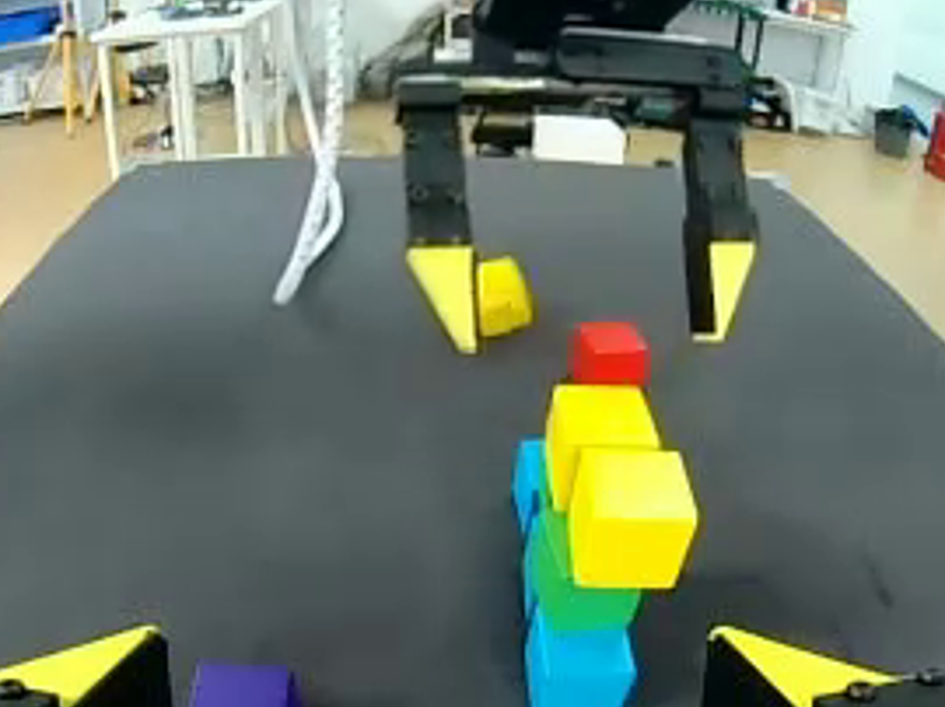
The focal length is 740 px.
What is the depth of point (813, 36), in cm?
402.3
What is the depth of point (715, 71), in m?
0.242
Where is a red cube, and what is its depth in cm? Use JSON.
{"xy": [607, 351], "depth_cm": 37.5}
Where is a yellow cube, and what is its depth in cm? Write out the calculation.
Position in the image: (631, 519)
Edges: (631, 585), (638, 452)
Size in the image = sqrt((638 - 631)^2 + (585 - 452)^2) = 133 px
Physical size ≈ 3.8 cm
Depth = focal length * physical size / size in the image = 740 * 3.8 / 133 = 21.1 cm
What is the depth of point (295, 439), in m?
0.349
